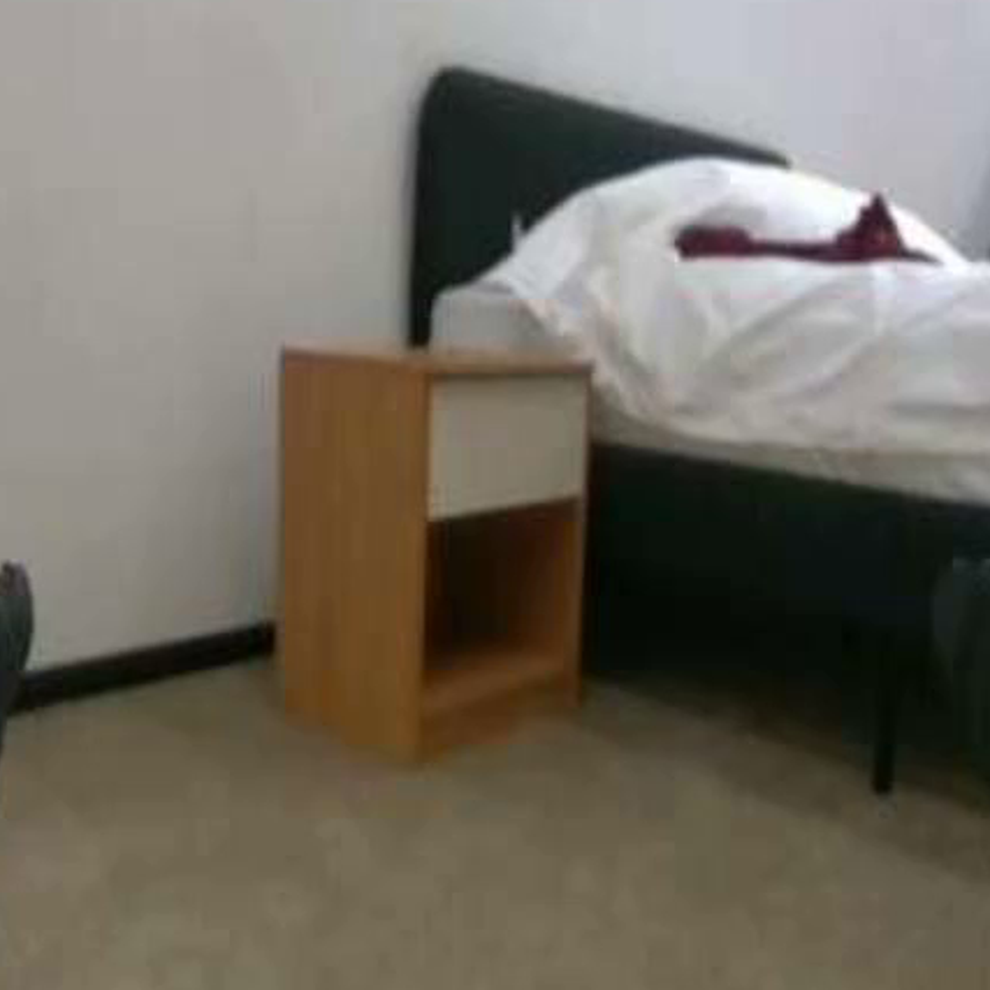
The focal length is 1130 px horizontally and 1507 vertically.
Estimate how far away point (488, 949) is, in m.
1.174
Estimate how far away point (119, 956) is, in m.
1.118
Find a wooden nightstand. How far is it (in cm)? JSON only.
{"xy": [432, 467], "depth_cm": 152.6}
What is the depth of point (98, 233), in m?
1.708
